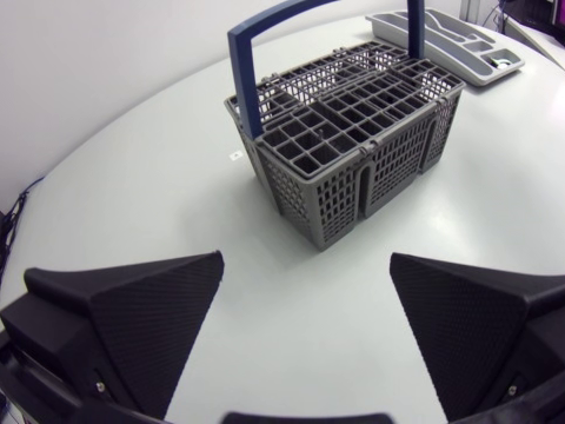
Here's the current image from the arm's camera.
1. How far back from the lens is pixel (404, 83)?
21.9 centimetres
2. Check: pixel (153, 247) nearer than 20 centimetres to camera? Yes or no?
no
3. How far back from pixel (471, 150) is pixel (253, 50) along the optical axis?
29.9 centimetres
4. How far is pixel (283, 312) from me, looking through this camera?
24.6 centimetres
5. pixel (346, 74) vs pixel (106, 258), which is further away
pixel (106, 258)
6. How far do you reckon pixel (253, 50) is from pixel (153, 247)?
55.5 centimetres
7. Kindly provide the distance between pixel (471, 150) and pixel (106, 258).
54.7 centimetres
